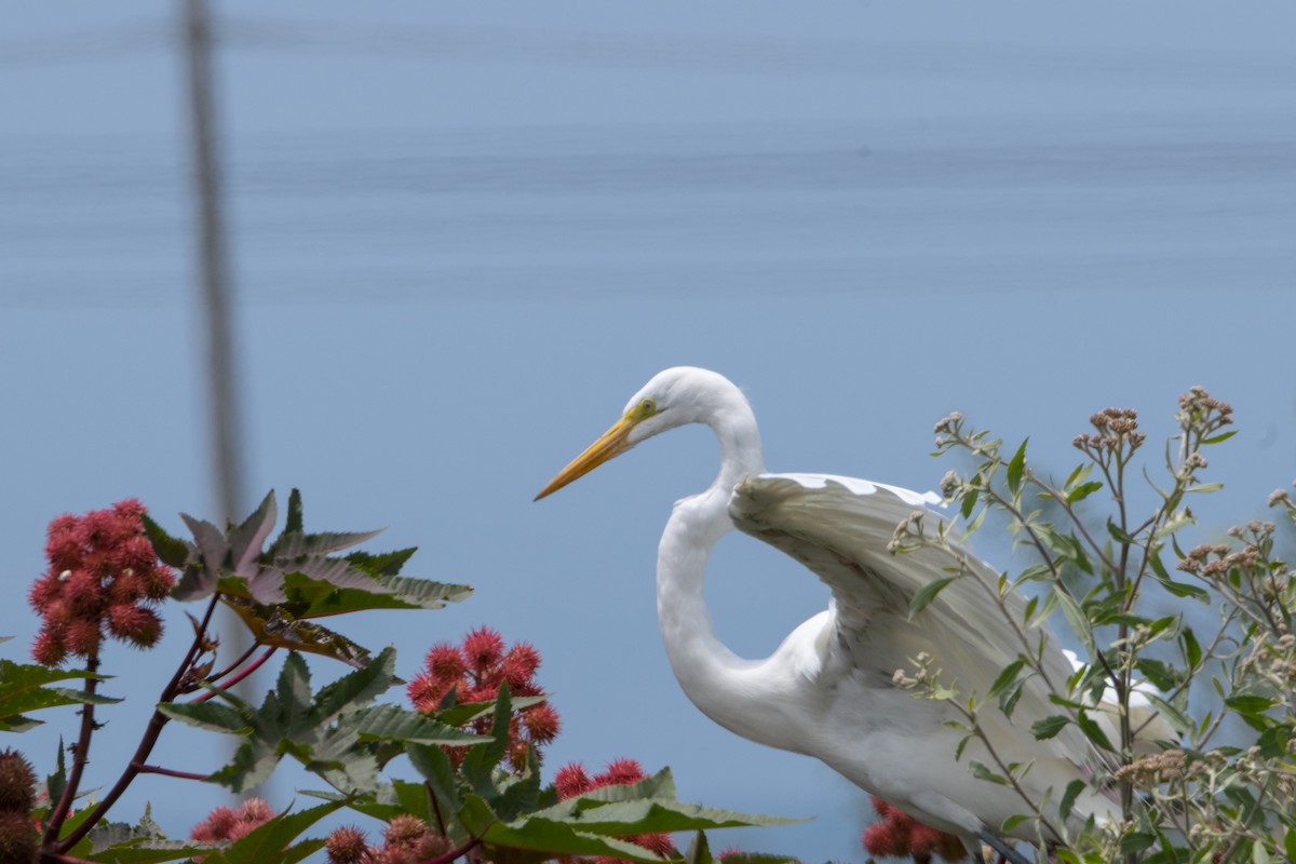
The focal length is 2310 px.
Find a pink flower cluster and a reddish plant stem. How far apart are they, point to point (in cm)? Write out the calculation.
Pink flower cluster: at (98, 584), depth ≈ 206.6 cm
Reddish plant stem: at (144, 741), depth ≈ 196.3 cm
Offset across the image ≈ 14.1 cm
Depth offset = 206.6 - 196.3 = 10.3 cm
Straight-line distance = √(offset across the image² + depth offset²) = √(14.1² + 10.3²) = 17.5 cm
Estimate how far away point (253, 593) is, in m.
1.97
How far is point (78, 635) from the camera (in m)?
2.06
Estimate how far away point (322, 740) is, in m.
1.94
